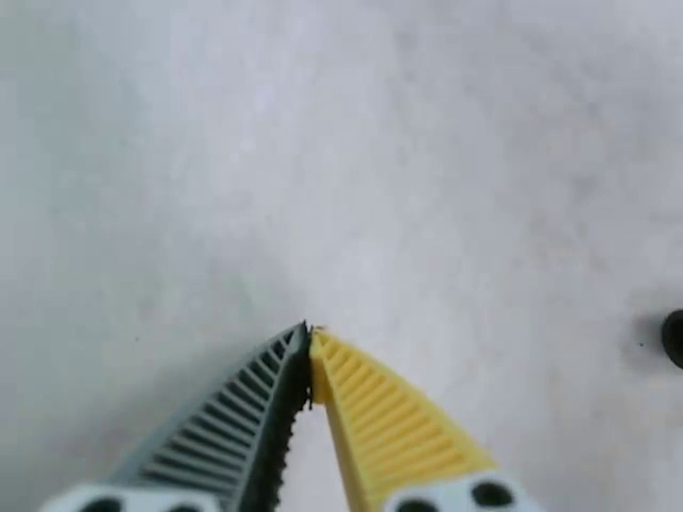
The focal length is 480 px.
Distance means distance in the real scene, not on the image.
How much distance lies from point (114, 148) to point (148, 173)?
0.013 meters

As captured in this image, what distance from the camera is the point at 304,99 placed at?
15.6cm

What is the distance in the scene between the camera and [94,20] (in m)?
0.158

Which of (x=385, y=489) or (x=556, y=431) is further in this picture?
(x=556, y=431)

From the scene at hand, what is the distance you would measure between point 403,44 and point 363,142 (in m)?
0.037

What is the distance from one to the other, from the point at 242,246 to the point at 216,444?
0.231 feet

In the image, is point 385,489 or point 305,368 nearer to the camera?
point 385,489

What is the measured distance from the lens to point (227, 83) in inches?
6.15

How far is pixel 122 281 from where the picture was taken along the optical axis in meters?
0.146

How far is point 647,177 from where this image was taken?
0.157 meters

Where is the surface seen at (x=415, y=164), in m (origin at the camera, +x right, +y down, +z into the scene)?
(0.023, -0.030, 0.154)

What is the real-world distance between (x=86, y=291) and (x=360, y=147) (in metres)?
0.094

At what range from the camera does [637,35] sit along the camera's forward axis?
0.164 m

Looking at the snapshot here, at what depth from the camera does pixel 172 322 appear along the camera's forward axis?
0.474 ft

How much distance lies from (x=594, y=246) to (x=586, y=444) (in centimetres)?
6.0

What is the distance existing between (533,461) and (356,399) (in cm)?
7.3

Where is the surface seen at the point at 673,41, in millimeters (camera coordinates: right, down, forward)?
(113, -75, 164)

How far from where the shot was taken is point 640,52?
0.163m

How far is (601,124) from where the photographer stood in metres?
0.159

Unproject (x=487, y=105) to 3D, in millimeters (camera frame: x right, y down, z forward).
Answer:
(47, -50, 158)
